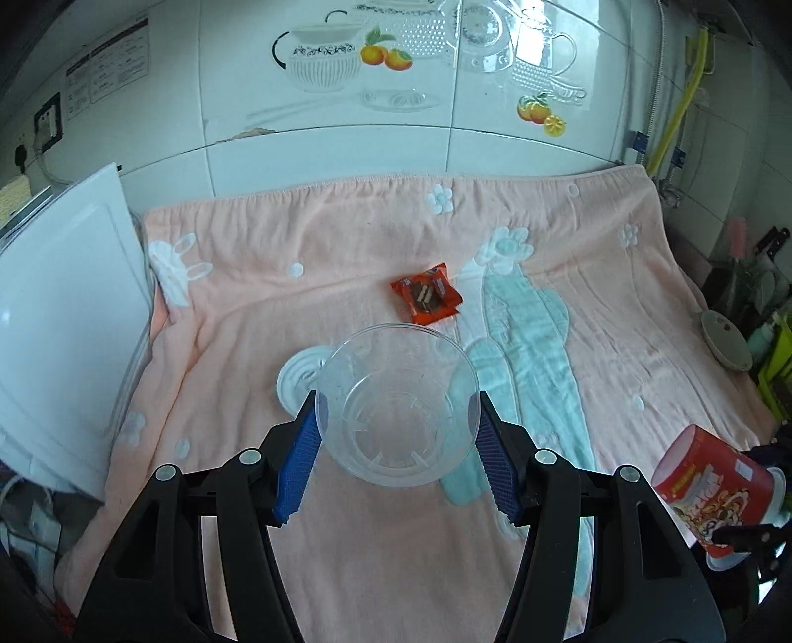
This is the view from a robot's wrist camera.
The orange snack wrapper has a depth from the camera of 38.6 cm.
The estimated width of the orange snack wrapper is 6.4 cm.
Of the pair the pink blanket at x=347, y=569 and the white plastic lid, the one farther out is the white plastic lid.
